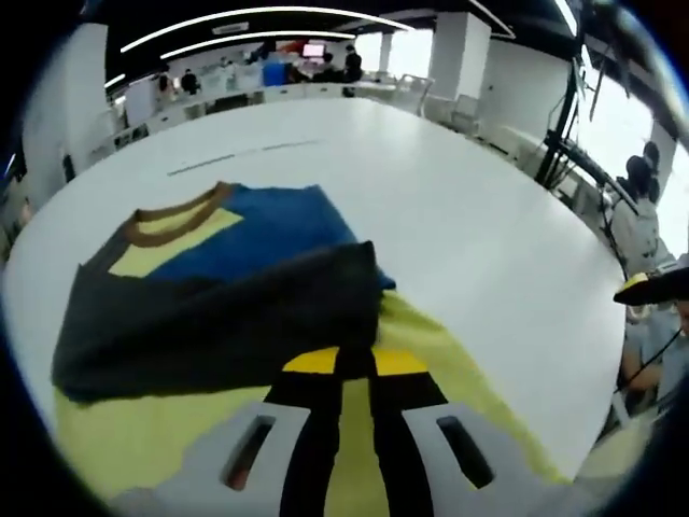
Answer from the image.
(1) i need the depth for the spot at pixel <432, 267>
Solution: 7.0in
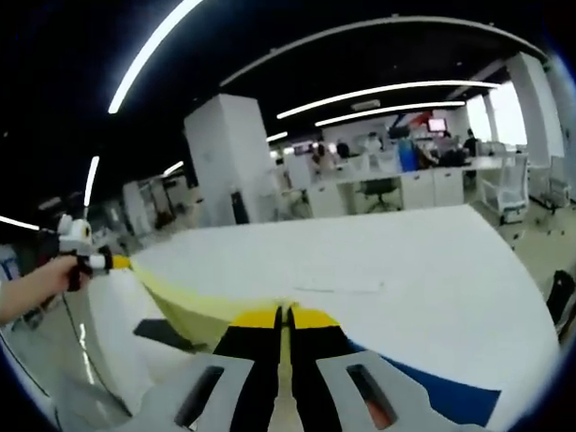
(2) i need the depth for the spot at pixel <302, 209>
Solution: 140.2in
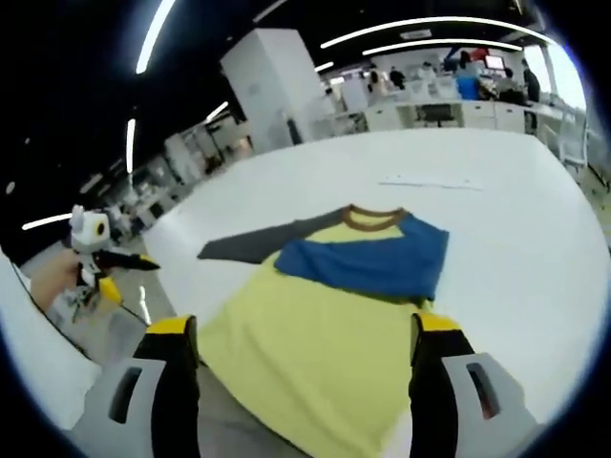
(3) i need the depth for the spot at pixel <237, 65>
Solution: 94.0in
